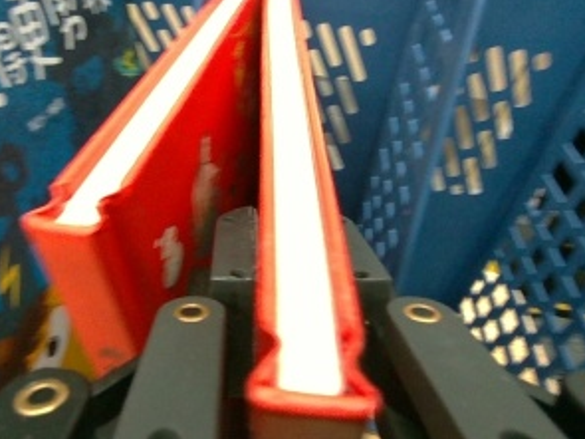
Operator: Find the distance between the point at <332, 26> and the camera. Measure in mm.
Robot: 216 mm
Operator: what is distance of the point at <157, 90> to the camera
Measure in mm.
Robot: 86 mm
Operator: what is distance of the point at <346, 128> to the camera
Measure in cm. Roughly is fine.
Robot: 25 cm
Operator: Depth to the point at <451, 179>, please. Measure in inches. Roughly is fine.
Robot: 10 in
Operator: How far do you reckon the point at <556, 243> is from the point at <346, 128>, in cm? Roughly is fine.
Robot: 12 cm
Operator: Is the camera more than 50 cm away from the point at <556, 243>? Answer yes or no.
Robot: no
